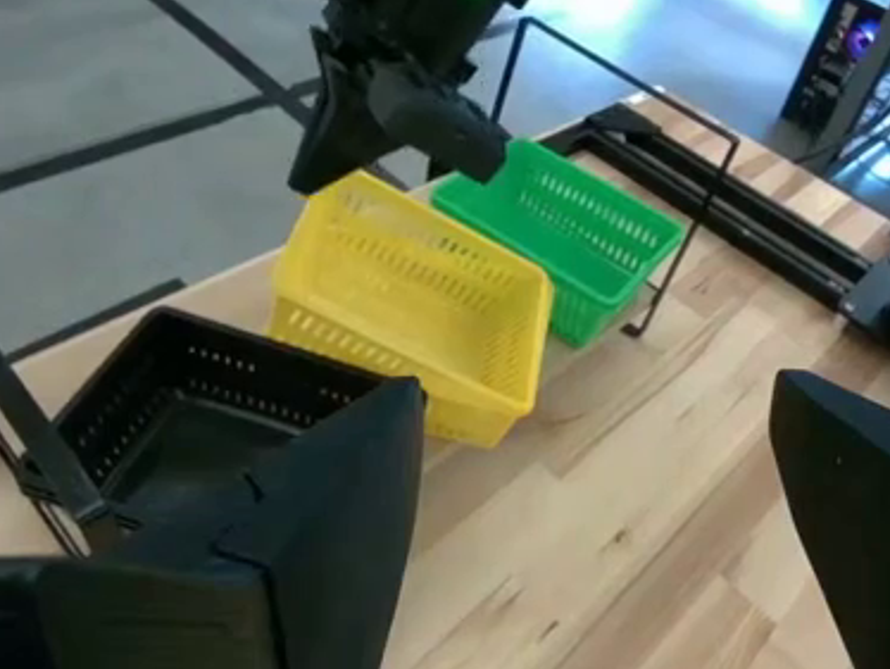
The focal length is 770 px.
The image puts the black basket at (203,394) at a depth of 44cm.
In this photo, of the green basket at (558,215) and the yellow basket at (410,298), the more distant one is the green basket.
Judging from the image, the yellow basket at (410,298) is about 16cm long.
